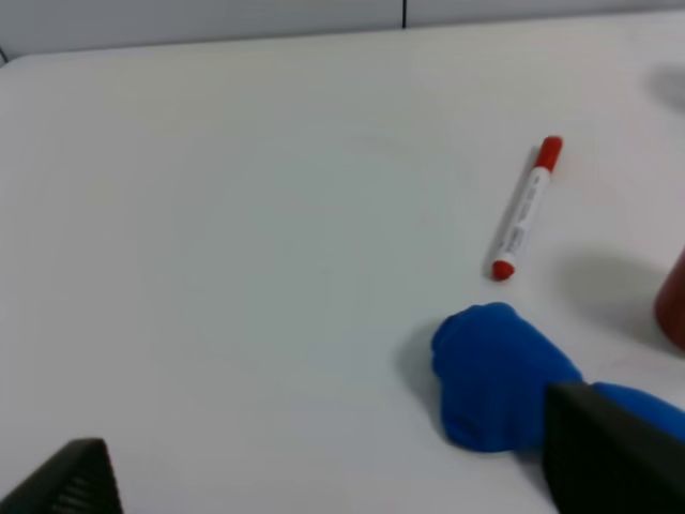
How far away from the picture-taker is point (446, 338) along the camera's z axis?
419 millimetres

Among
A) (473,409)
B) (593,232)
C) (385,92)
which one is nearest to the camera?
(473,409)

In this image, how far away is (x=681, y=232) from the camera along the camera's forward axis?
0.504 meters

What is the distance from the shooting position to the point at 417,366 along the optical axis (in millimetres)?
453

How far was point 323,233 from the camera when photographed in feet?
1.765

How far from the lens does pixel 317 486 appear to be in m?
0.408

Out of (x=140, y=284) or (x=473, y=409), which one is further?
(x=140, y=284)

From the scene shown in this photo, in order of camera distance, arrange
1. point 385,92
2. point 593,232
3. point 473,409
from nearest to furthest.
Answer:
point 473,409
point 593,232
point 385,92

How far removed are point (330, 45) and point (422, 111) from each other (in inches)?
6.05

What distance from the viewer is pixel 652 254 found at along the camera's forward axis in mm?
494

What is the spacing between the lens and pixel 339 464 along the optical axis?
1.363 ft

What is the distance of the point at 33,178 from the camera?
616mm

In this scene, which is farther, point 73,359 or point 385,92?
point 385,92

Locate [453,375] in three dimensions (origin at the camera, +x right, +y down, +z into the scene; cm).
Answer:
(7.0, 7.6, 40.6)

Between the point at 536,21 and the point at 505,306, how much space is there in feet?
1.317

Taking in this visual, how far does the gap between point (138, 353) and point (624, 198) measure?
39.9cm

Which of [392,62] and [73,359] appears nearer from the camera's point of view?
[73,359]

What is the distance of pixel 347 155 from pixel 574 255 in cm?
21.7

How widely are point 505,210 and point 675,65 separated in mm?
259

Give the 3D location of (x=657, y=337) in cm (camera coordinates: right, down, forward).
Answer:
(21.7, 5.8, 45.0)

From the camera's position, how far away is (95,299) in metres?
0.518

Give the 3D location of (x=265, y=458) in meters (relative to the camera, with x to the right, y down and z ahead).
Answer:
(-0.049, 0.133, 0.423)

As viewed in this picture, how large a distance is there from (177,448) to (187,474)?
0.021 metres
